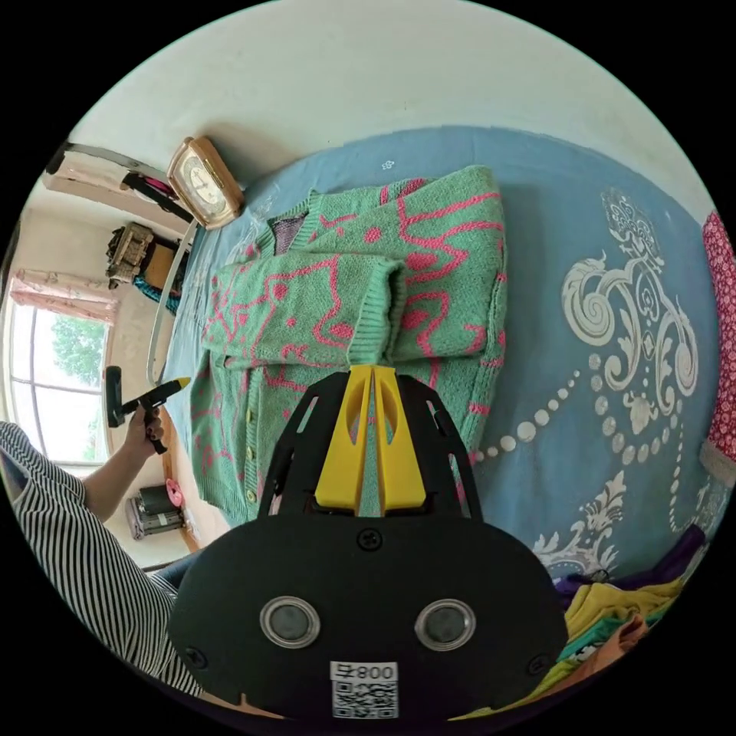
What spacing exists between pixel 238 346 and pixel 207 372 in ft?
0.70

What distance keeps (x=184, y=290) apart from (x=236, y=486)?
2.752 feet

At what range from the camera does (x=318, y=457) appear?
70mm

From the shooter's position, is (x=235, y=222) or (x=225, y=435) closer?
(x=225, y=435)

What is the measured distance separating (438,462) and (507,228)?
24.5cm

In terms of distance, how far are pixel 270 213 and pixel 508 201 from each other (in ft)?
1.57

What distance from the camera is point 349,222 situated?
229 millimetres

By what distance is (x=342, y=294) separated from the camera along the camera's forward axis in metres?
0.23

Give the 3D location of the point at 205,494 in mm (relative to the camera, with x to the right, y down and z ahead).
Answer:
(-390, 285, 365)

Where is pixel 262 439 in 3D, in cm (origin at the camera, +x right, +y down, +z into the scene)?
(-16.3, 9.9, 28.8)

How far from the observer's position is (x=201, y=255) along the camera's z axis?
608mm

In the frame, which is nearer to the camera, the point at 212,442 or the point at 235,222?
the point at 212,442

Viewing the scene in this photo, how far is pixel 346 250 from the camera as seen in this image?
9.41 inches

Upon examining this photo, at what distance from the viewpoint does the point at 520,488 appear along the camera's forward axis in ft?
0.51

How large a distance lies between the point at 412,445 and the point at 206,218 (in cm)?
100.4

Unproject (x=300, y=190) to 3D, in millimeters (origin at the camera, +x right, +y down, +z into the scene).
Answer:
(-151, -384, 342)

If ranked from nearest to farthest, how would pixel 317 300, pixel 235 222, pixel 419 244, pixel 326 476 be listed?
pixel 326 476 → pixel 419 244 → pixel 317 300 → pixel 235 222

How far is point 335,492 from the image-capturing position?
0.198 feet

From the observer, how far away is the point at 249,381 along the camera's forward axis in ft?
1.09

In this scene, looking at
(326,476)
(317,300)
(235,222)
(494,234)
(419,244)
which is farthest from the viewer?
(235,222)

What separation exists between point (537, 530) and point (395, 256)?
1.049 ft

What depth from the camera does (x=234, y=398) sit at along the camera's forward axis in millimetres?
357

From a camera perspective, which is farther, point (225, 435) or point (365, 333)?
point (225, 435)
